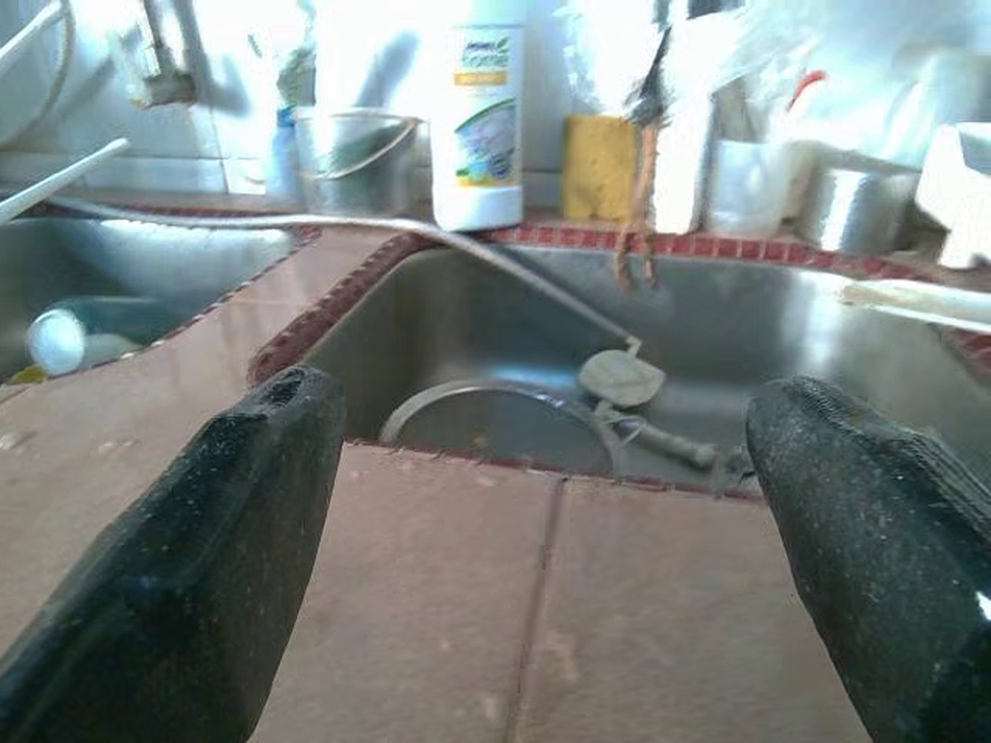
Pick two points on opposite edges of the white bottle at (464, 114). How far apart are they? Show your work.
Physical size: about 7.0 cm
Endpoints: (434, 114), (521, 115)
Apparent size = sqrt((521 - 434)^2 + (115 - 114)^2) = 87 px
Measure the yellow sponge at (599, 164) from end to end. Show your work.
Physical size: about 8.6 cm
Endpoints: (597, 218), (601, 116)
Apparent size = sqrt((601 - 597)^2 + (218 - 116)^2) = 102 px
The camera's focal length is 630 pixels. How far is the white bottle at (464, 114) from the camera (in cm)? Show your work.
Distance = focal length * physical size / apparent size = 630 * 7.0 / 87 = 50.7 cm
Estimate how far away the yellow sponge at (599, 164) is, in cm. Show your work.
Distance = focal length * physical size / apparent size = 630 * 8.6 / 102 = 53.1 cm
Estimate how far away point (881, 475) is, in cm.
7.0
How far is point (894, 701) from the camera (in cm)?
6.7
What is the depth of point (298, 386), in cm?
9.3
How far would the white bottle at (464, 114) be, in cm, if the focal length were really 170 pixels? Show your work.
Distance = focal length * physical size / apparent size = 170 * 7.0 / 87 = 13.7 cm
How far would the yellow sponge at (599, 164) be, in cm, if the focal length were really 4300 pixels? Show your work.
Distance = focal length * physical size / apparent size = 4300 * 8.6 / 102 = 362.5 cm
